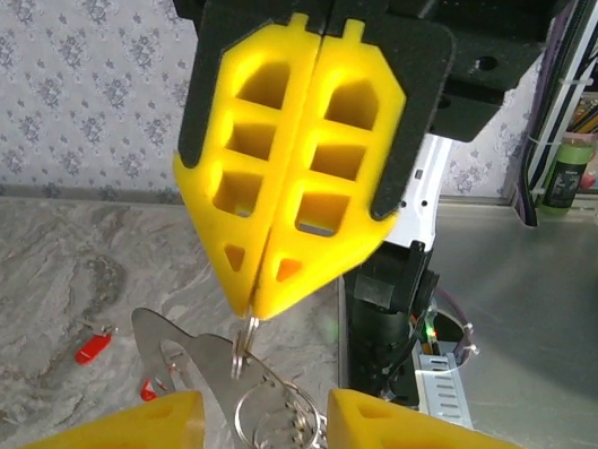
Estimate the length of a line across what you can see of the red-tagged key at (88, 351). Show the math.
Physical size ≈ 4.5 cm
Edge pixels: (78, 363), (106, 334)
Size in pixels = √((106 - 78)² + (363 - 334)²) = 40 px
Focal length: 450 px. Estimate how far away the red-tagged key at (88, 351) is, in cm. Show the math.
Distance = focal length × physical size / size in pixels = 450 × 4.5 / 40 = 50.6 cm
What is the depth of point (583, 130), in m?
0.657
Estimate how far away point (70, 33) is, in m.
0.667
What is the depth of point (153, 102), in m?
0.719
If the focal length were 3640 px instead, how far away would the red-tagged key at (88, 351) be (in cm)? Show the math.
Distance = focal length × physical size / size in pixels = 3640 × 4.5 / 40 = 409.5 cm
